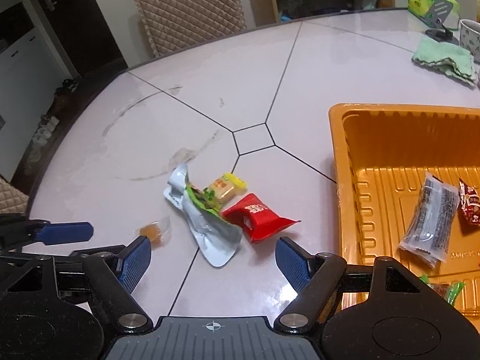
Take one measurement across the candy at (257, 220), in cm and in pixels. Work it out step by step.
True size ≈ 3.1 cm
Edges: (248, 236), (266, 206)
Size in the image = √((266 − 248)² + (236 − 206)²) = 35 px
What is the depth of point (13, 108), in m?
1.85
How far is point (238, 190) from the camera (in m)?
0.29
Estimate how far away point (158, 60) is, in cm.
59.9
